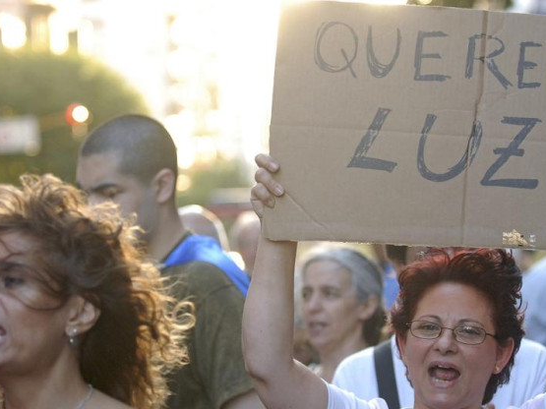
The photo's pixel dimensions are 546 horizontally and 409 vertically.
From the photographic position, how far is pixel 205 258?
893 cm

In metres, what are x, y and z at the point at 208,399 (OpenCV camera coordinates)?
(-0.24, 0.71, 8.48)

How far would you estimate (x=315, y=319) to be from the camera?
1129 centimetres

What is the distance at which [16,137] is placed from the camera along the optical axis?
6636cm

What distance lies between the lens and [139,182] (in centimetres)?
966

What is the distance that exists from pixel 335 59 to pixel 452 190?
0.47m

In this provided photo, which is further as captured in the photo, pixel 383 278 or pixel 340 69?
pixel 383 278

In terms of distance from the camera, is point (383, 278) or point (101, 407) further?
point (383, 278)

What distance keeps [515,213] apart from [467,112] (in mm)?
306

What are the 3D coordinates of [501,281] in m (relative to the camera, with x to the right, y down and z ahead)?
(0.68, 0.23, 6.92)

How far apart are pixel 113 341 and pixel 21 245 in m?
0.53

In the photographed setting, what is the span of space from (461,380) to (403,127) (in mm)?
847

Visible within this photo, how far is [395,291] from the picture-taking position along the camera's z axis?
950 cm

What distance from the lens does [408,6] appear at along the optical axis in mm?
6172

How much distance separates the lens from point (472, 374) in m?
6.61

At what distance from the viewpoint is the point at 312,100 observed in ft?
20.2

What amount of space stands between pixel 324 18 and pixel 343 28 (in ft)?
0.20

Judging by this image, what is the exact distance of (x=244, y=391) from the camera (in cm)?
816

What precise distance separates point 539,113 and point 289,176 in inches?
26.9

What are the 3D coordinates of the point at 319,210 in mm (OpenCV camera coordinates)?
(121, 17, 6103)

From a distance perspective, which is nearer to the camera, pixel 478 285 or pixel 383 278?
pixel 478 285
